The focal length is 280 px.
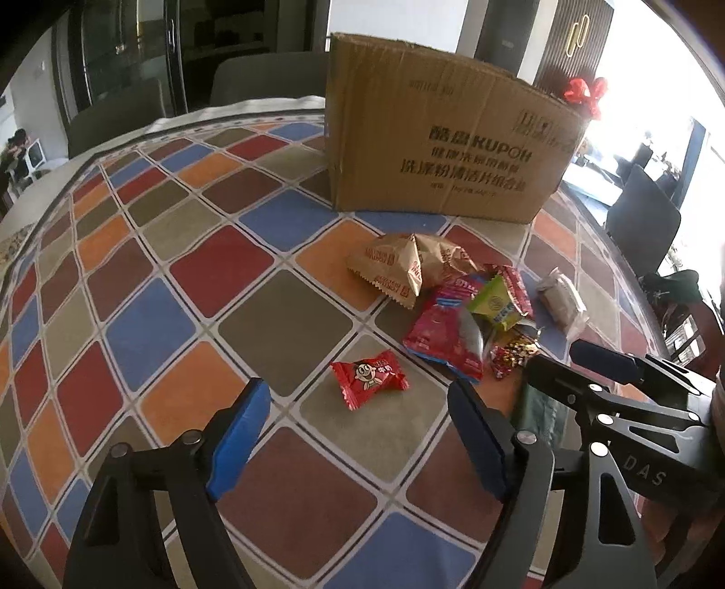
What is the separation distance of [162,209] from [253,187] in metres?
0.103

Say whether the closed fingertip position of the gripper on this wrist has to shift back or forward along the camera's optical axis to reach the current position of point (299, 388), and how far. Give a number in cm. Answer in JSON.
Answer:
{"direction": "forward", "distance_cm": 2.2}

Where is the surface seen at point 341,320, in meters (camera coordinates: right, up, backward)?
(-0.011, -0.008, -0.179)

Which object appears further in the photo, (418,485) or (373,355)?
(373,355)

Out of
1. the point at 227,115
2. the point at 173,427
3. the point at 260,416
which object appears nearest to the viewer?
the point at 260,416

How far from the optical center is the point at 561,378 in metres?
0.110

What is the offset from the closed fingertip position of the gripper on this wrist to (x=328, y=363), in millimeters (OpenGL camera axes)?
(-18, 2, -32)

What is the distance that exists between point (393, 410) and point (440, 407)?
2.9cm

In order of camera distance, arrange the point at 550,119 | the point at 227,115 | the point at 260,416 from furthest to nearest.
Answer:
the point at 227,115
the point at 550,119
the point at 260,416

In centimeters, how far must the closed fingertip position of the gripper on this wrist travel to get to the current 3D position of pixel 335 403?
3.0

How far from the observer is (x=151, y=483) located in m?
0.055

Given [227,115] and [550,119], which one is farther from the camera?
[227,115]

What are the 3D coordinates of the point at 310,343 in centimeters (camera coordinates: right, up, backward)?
(-3.0, -2.1, -16.9)

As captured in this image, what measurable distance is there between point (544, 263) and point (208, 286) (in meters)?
0.309

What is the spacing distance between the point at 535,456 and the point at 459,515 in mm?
96

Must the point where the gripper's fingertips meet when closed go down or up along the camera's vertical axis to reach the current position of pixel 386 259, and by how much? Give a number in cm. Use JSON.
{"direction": "up", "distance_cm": 6.5}

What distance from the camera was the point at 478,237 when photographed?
24.3 centimetres

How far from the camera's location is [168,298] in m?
0.171

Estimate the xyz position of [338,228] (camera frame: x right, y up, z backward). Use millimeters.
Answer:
(-17, 66, -225)

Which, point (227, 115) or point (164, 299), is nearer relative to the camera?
point (164, 299)

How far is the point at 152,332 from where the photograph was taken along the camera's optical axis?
0.156 metres

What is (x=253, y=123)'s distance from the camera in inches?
14.07

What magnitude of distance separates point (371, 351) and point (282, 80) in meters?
0.607

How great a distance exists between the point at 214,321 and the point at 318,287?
7.6 centimetres

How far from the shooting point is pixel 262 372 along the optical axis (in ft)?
0.507

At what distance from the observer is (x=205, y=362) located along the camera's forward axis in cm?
15.2

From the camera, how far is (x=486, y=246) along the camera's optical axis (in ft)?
0.782
